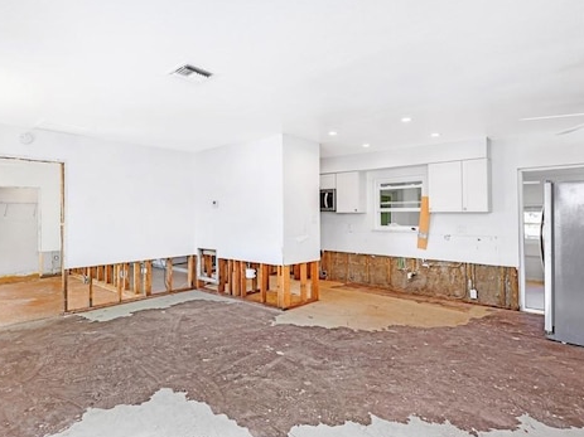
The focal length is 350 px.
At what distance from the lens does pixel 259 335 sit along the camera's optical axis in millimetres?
4095

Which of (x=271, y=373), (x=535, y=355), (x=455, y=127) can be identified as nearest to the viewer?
(x=271, y=373)

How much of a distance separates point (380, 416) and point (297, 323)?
2.19 m

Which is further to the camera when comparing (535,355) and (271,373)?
(535,355)

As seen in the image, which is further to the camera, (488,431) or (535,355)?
(535,355)

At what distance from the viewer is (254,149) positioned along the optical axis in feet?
18.4

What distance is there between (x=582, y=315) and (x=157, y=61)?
500 cm

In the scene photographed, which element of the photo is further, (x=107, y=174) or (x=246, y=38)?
(x=107, y=174)

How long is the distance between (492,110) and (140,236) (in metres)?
5.38

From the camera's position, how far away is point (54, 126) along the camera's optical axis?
4449 mm

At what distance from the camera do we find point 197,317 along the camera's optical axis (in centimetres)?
473

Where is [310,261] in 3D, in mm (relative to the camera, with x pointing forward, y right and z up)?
(5728, 286, -702)

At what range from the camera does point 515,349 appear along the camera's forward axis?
12.8 feet

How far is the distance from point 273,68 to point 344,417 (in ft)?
8.97

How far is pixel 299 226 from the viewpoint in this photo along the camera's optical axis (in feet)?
18.1

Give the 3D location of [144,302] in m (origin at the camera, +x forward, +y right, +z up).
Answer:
(5.52, -2.44, -1.39)

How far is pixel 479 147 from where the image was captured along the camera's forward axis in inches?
224

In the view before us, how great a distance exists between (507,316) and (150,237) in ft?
18.6

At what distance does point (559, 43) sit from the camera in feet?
8.67

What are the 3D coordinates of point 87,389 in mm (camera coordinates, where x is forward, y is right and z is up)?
(2719, -1683, -1407)

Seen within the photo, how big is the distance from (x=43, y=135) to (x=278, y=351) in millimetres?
4329

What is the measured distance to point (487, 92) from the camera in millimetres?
3652

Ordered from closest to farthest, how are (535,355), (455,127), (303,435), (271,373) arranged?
(303,435) < (271,373) < (535,355) < (455,127)
